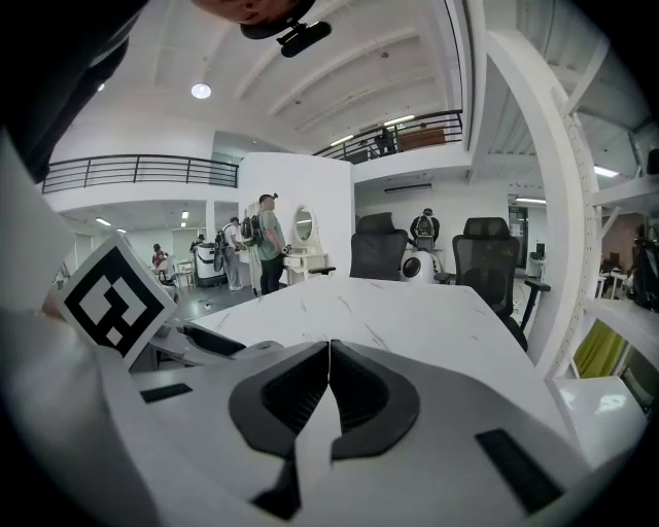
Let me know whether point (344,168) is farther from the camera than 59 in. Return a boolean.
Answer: True
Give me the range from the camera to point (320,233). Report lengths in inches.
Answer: 91.0 in
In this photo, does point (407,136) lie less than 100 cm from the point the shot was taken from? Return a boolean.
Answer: False
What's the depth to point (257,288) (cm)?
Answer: 278.9 cm
